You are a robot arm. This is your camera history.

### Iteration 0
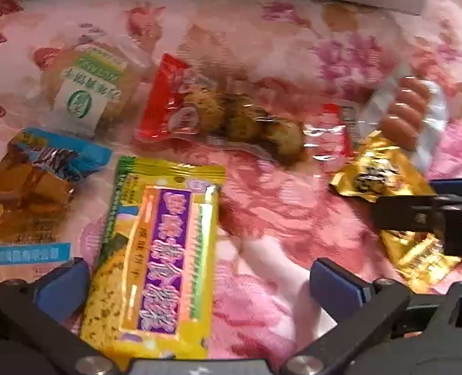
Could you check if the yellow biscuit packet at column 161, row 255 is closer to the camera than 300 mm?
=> yes
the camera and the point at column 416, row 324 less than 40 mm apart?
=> no
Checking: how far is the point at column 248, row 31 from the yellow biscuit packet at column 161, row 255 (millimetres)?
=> 163 mm

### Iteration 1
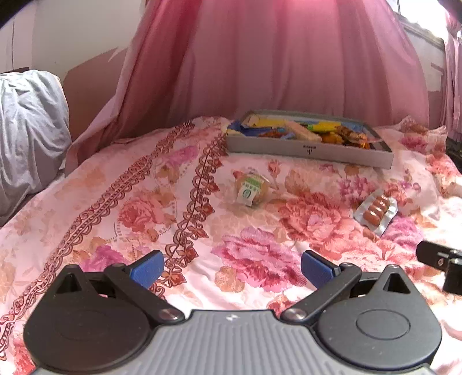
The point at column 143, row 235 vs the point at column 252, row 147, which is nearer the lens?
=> the point at column 143, row 235
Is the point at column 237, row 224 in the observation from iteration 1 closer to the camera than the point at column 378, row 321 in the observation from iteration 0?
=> no
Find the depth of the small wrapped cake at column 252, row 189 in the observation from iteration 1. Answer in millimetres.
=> 335 mm
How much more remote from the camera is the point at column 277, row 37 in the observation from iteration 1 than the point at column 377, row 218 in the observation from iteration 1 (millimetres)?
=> 240 mm
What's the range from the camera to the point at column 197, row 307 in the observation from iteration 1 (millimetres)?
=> 188 mm
